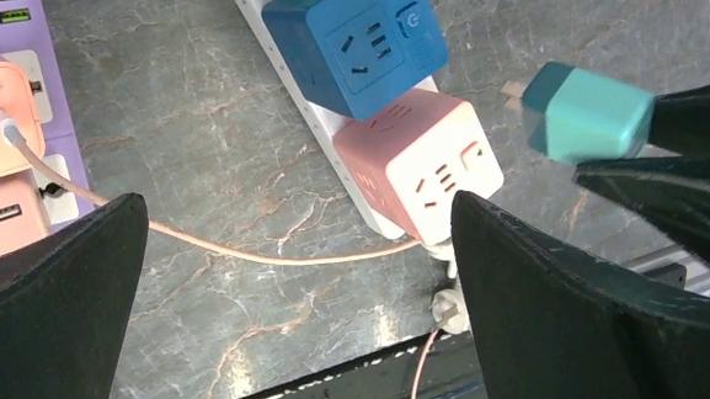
Q1. In the camera image, which side of the blue cube at (351, 24) is the hand on: right or left?
(A) right (B) left
A1. B

Q2. I need the teal plug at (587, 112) at the blue cube at (351, 24). Do I move it left or right in the picture?
(A) left (B) right
A2. A

Q3. Taking the teal plug as the starting point, is the blue cube at (351, 24) up or down in the frame?
(A) down (B) up
A3. B

